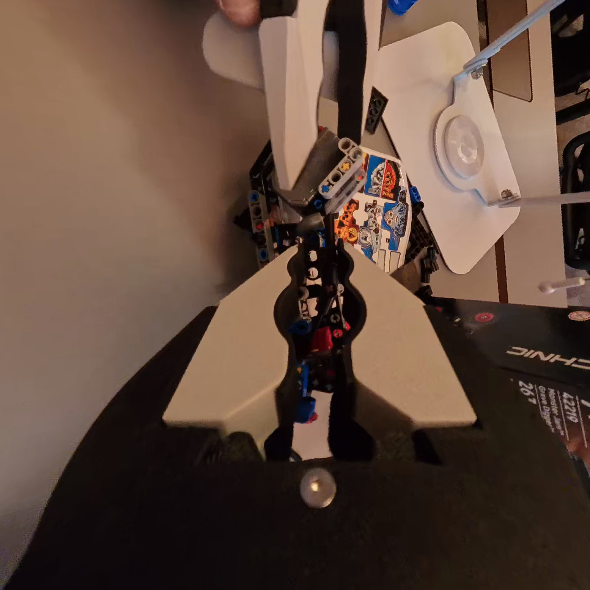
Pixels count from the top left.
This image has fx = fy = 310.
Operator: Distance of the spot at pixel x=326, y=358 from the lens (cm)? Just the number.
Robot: 15.4
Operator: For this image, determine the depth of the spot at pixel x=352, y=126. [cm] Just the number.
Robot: 17.2
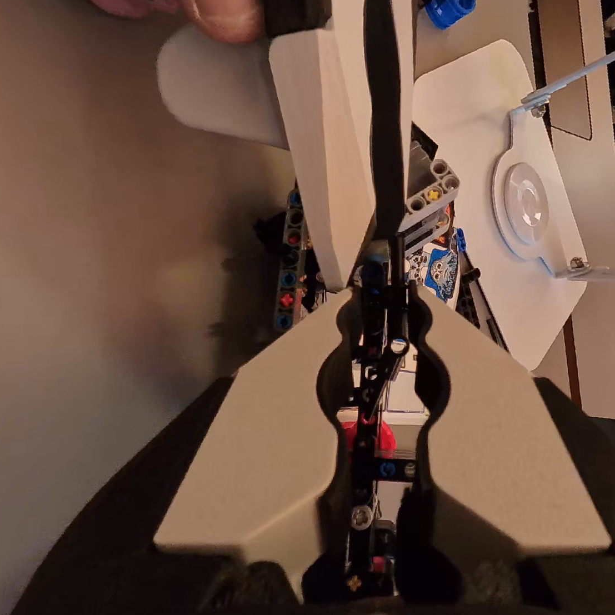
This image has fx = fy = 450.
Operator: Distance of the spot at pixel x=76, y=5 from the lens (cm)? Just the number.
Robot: 18.2
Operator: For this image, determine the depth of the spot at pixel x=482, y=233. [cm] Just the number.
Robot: 30.3
